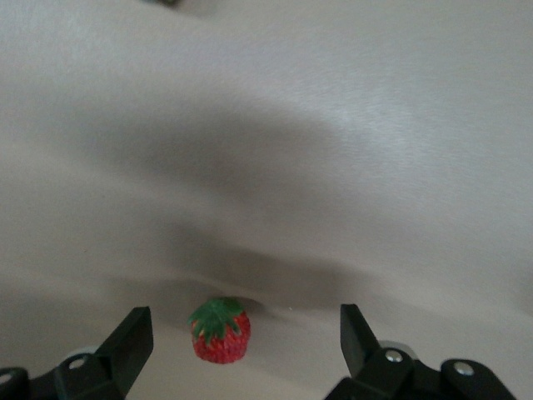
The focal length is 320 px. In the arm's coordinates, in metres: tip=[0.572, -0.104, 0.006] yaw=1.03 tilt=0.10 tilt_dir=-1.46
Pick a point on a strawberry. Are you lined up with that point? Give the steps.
Strawberry: pixel (219, 322)
Going straight down, the gripper lands at: (248, 315)
Offset right in the image: about -0.013 m
Offset up in the image: about 0.000 m
Image right, in the arm's axes = (cos(yaw), sin(yaw)) = (cos(1.03), sin(1.03)) = (0.515, 0.857)
Image up, in the arm's axes = (-sin(yaw), cos(yaw)) = (-0.857, 0.515)
Move = offset right * image right + offset up * image up = -0.013 * (0.515, 0.857) + 0.000 * (-0.857, 0.515) = (-0.007, -0.011) m
Goal = tip + move = (0.572, -0.104) + (-0.007, -0.011) = (0.565, -0.115) m
Distance to move = sqrt((-0.007)^2 + (-0.011)^2) = 0.013 m
Lined up (within 0.02 m)? 0.013 < 0.02, so yes
